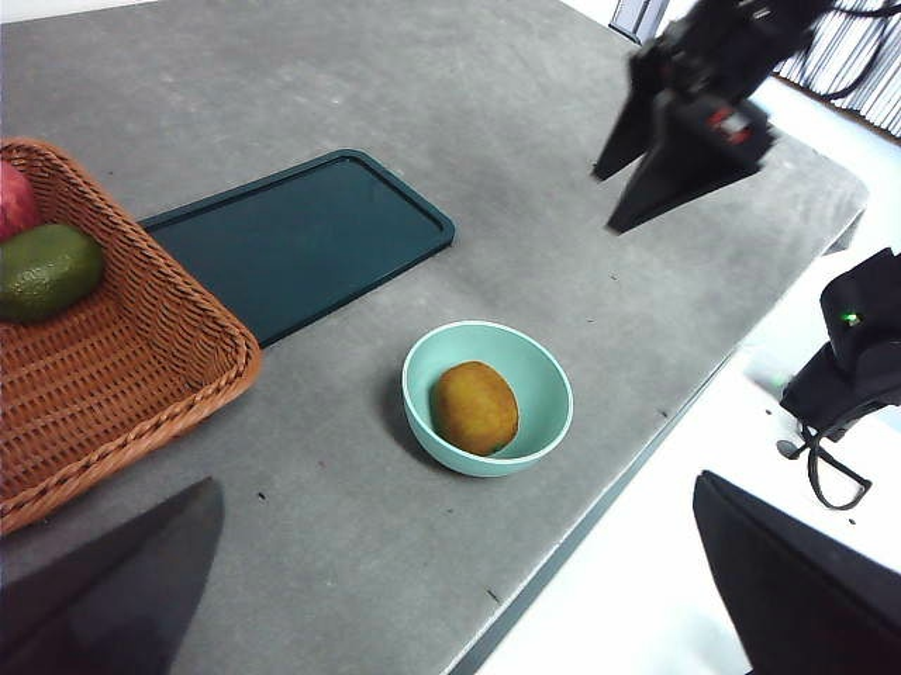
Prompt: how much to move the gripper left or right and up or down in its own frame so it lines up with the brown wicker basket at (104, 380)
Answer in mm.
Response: left 238, down 104

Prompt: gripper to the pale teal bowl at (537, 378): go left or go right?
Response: right

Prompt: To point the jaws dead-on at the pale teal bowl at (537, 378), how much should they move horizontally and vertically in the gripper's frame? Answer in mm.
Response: right 55, down 123

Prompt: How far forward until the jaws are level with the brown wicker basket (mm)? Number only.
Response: 285

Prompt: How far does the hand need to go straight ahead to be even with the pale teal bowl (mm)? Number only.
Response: 329

